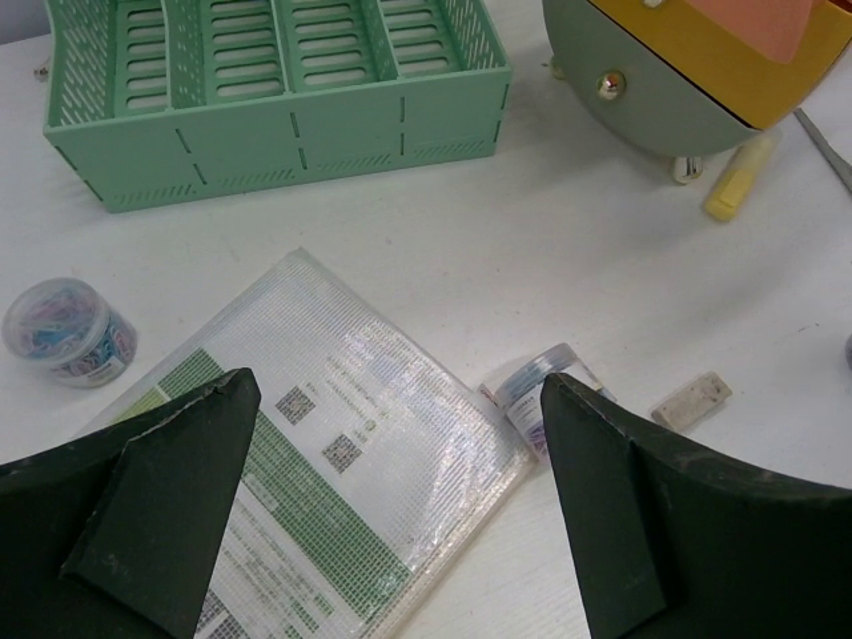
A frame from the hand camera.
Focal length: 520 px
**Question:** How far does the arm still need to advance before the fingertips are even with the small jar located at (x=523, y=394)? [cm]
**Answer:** 8.9 centimeters

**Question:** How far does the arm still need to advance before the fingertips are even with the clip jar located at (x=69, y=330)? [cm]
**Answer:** 12.0 centimeters

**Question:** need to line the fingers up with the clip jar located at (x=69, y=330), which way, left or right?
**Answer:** left

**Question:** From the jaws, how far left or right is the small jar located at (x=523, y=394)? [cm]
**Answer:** 7.1 centimeters to the right

